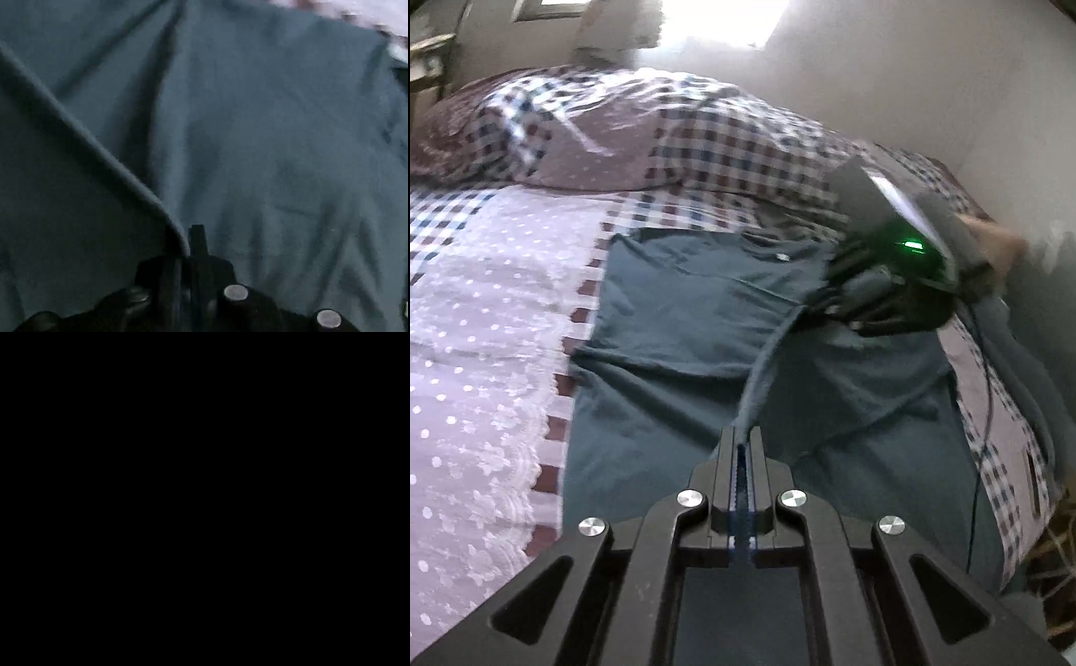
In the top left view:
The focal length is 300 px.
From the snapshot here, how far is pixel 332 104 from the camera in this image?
0.723 feet

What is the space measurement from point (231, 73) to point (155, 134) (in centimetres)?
6.9

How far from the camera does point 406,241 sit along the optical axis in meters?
0.24

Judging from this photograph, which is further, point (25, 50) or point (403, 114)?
point (403, 114)

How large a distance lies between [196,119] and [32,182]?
0.350ft

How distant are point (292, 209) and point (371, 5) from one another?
25.5 cm

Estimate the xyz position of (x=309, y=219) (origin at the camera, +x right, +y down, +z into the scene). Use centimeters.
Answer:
(7.3, 3.7, 19.6)

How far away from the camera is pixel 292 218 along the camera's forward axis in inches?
7.66

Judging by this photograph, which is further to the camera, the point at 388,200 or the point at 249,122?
the point at 388,200

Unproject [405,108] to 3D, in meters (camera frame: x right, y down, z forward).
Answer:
(0.206, -0.056, 0.251)

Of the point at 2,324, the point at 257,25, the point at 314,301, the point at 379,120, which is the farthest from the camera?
the point at 379,120

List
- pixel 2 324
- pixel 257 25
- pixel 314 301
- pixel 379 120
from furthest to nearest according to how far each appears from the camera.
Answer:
pixel 379 120 > pixel 257 25 > pixel 314 301 > pixel 2 324

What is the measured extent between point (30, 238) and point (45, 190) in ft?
0.11

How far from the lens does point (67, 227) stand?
15.9cm

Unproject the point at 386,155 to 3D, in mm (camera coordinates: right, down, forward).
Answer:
(168, -9, 240)

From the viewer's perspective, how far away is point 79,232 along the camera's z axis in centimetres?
16.0

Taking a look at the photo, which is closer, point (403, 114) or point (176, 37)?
point (176, 37)

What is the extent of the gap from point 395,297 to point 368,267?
0.224 ft

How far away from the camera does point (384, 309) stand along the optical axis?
0.20 meters

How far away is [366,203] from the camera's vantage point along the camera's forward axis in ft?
0.70

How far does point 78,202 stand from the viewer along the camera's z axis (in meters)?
0.16

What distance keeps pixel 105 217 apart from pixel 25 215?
50 millimetres

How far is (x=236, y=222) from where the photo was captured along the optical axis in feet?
0.61
